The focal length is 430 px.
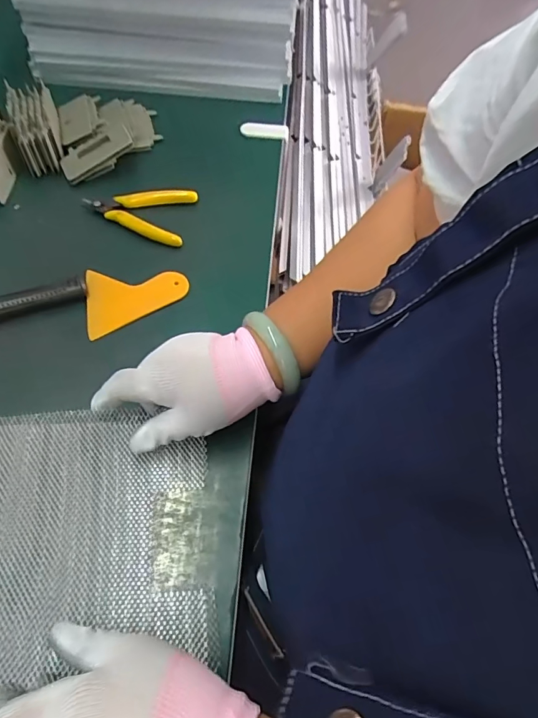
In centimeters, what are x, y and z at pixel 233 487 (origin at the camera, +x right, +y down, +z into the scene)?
(-3.0, 10.7, 33.3)

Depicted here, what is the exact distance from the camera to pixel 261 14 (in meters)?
0.572

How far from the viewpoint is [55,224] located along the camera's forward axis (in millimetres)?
487

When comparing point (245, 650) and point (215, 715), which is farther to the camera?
point (245, 650)

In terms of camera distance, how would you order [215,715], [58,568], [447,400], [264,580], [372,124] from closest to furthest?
[447,400], [215,715], [58,568], [264,580], [372,124]

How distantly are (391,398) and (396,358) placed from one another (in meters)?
0.019

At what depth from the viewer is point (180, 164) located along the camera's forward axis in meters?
0.573

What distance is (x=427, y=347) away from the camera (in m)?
0.178

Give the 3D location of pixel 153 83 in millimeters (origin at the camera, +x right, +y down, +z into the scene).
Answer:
(-155, -354, 613)

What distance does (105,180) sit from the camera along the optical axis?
525mm

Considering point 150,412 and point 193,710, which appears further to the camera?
point 150,412

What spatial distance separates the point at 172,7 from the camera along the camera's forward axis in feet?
1.838

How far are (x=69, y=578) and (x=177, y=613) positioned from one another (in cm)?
8.7

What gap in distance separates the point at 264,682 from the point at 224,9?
0.703m

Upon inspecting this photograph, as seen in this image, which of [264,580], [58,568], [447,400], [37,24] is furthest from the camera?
[37,24]

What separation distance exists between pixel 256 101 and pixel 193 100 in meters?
0.085

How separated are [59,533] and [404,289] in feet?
0.985

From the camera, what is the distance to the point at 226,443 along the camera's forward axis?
1.145 ft

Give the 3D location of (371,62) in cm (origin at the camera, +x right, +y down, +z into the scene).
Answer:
(20.9, -61.0, 102.5)

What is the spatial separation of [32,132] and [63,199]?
7.0 cm

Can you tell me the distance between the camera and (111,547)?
30.3 centimetres

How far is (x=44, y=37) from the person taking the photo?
587 millimetres

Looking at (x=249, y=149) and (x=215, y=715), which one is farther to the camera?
(x=249, y=149)
